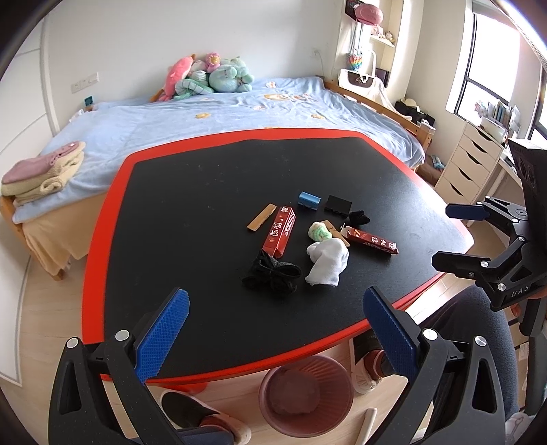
* **the pink bin at (x=306, y=395) depth (from camera) (meters):** 0.47
* **the white sock at (x=327, y=262) depth estimate (meters):** 0.21
* **farther from camera (the black table at (x=205, y=223) vs the blue cover at (x=205, y=116)):** blue cover
* **measured distance the blue cover at (x=205, y=116) to the blue clip at (x=309, y=199) (meters):** 0.73
